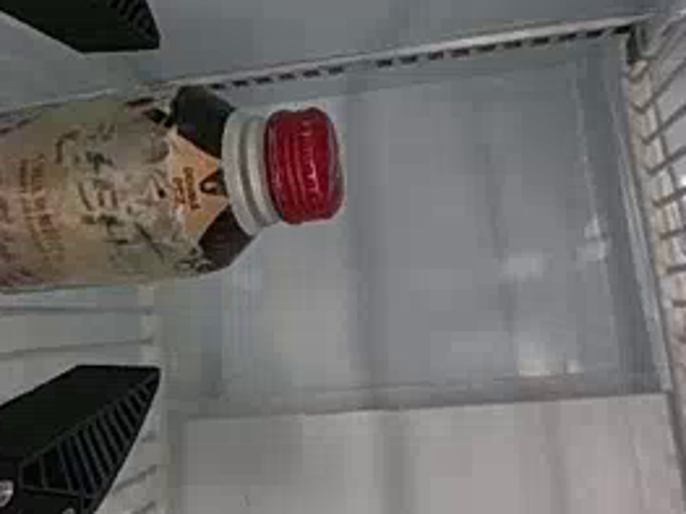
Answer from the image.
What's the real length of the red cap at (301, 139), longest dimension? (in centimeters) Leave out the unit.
3.4
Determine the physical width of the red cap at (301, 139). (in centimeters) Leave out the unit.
2.4
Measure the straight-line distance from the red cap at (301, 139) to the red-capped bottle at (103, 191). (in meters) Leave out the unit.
0.061
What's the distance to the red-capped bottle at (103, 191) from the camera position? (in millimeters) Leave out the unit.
169
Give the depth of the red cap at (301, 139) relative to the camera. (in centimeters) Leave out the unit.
17.7
